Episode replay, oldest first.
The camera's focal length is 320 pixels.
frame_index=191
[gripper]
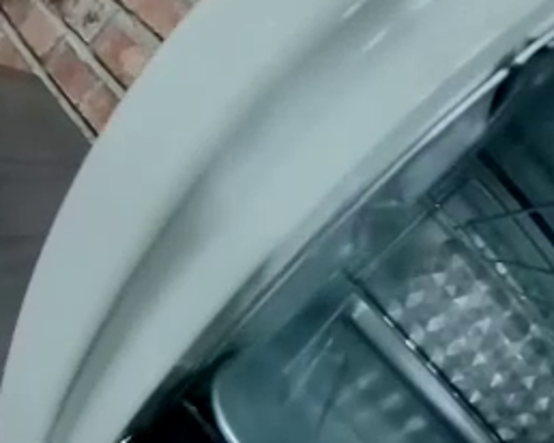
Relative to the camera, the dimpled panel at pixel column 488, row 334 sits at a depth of 230 millimeters.
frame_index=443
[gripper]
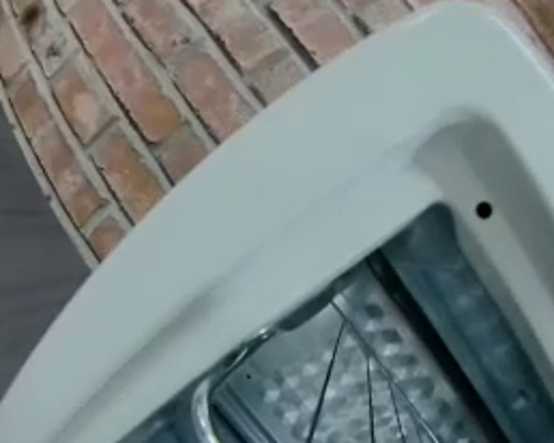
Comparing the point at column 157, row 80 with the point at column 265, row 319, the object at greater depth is the point at column 157, row 80.
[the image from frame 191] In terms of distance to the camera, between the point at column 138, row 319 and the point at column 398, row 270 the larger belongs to the point at column 398, row 270.
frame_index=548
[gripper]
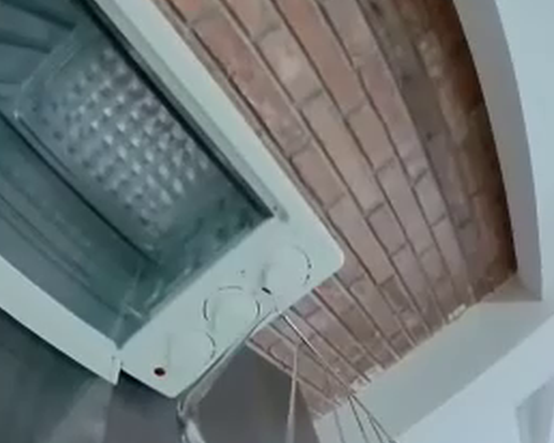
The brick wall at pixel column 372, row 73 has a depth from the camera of 536 millimeters.
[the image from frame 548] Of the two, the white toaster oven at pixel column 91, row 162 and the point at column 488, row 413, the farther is the point at column 488, row 413.
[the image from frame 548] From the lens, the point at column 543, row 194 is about 534 millimeters away.
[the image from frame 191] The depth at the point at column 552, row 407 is 201 millimeters.
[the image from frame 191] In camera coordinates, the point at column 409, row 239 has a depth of 257 millimeters.
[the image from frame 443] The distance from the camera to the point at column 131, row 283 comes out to 56 millimeters.
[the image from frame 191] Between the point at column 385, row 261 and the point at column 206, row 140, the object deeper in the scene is the point at column 385, row 261.
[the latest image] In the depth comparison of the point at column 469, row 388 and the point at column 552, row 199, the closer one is the point at column 552, row 199.
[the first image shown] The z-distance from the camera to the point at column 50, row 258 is 47 millimeters.
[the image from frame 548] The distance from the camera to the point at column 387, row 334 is 780 millimeters.
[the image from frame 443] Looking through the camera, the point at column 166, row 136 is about 341 millimeters away.
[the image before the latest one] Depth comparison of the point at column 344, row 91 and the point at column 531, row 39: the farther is the point at column 531, row 39.
